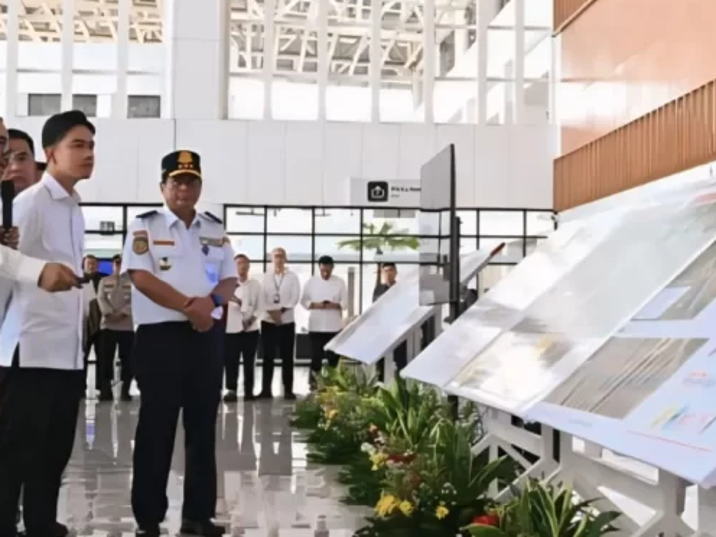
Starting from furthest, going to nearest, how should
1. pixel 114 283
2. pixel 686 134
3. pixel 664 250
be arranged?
pixel 686 134, pixel 114 283, pixel 664 250

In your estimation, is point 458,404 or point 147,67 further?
point 147,67

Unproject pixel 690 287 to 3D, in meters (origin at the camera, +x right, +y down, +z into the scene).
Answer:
(0.75, 0.04, 2.92)

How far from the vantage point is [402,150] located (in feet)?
63.3

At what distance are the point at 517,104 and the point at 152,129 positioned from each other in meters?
5.74

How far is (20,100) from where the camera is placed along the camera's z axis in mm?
19199

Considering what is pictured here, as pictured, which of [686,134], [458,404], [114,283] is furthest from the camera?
[686,134]

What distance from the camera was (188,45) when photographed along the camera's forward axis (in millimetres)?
19012

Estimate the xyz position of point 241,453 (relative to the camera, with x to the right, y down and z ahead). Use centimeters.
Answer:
(-76, 120, 831)

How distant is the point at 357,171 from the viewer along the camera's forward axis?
19187 millimetres

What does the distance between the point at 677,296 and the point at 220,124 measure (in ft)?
54.0

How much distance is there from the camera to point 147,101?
63.3 feet

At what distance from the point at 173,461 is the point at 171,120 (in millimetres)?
11735

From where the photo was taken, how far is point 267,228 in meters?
19.5

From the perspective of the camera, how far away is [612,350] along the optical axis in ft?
9.84

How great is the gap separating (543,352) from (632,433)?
1.34 metres

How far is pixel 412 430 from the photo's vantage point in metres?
5.61

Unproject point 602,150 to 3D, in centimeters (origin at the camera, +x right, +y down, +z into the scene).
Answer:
(348, -168, 1841)

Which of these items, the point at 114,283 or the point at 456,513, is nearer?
the point at 456,513

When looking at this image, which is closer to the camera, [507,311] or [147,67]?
[507,311]

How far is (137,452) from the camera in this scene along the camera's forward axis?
198 inches

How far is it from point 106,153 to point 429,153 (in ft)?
15.7

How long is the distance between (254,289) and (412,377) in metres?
8.71
